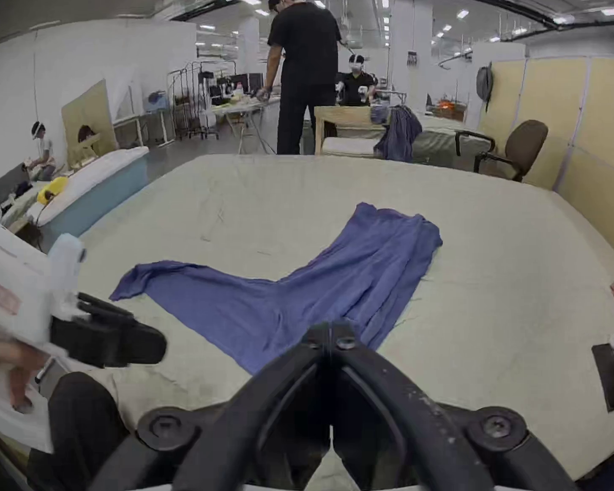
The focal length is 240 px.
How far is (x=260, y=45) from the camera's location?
5538 millimetres

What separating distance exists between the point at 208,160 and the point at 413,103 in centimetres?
586.9

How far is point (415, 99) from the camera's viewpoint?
487.7 centimetres

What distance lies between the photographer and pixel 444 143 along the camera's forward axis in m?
1.62

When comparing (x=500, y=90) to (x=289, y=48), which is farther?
(x=500, y=90)

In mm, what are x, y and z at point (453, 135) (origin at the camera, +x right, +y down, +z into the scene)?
(1192, -896, 1569)

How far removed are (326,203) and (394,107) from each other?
0.75m

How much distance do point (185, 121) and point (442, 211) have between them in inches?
228.16

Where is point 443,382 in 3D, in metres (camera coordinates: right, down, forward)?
(0.192, 0.210, 0.281)

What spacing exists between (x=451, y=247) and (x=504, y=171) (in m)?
1.34

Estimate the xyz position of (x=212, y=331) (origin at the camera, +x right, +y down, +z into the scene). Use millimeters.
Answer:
(-164, 149, 383)

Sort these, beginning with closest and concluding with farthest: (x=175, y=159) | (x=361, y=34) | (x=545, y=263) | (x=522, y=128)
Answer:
(x=545, y=263) < (x=522, y=128) < (x=175, y=159) < (x=361, y=34)

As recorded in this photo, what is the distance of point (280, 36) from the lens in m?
1.06

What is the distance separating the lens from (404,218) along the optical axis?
1.894ft

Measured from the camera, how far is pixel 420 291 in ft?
1.39

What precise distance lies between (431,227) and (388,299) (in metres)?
0.25

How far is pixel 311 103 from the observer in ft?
4.34

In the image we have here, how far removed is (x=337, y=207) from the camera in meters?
0.69

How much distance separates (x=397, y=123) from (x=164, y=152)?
13.217 ft

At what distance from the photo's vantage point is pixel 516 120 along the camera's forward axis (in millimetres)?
1471

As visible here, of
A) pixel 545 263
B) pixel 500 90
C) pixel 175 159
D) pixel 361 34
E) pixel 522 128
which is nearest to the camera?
pixel 545 263

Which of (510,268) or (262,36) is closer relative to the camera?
(510,268)

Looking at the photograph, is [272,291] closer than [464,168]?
Yes
